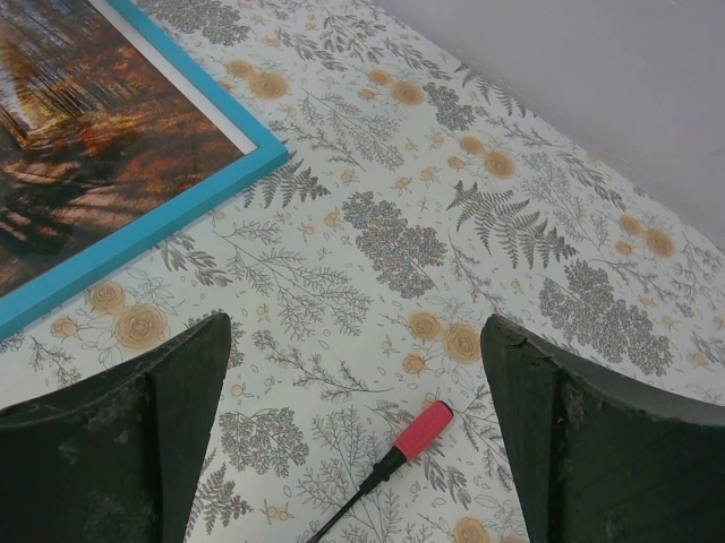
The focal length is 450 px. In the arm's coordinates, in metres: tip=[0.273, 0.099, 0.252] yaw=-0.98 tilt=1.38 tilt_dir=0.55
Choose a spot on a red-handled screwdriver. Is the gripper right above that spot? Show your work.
Red-handled screwdriver: pixel (421, 431)
Going straight down, the gripper lands at: (295, 433)
Error right in the image ~ 0.100 m
Error up in the image ~ 0.000 m
Image right, in the arm's axes = (cos(yaw), sin(yaw)) = (cos(-0.98), sin(-0.98)) = (0.557, -0.830)
Image up, in the arm's axes = (-sin(yaw), cos(yaw)) = (0.830, 0.557)
Move = error right * image right + error up * image up = 0.100 * (0.557, -0.830) + 0.000 * (0.830, 0.557) = (0.056, -0.083) m
Target = tip + move = (0.273, 0.099) + (0.056, -0.083) = (0.329, 0.016) m
Length of the move = sqrt(0.056**2 + (-0.083)**2) = 0.100 m
Lined up (within 0.02 m)? 0.100 >= 0.02, so no
